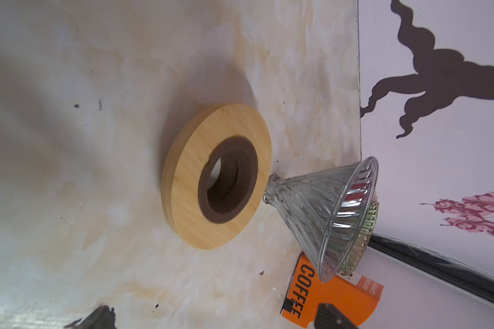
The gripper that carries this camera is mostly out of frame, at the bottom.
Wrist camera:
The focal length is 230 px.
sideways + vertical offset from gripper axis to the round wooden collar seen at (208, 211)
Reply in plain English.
2 millimetres left and 2 millimetres up, then it's aligned.
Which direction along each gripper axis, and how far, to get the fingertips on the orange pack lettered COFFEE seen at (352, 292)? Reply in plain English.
The hand-frame displacement from the fingertips to the orange pack lettered COFFEE seen at (352, 292) is 204 millimetres right, 189 millimetres down and 173 millimetres forward.
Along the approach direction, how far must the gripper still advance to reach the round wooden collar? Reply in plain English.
Roughly 76 millimetres ahead of the tips.
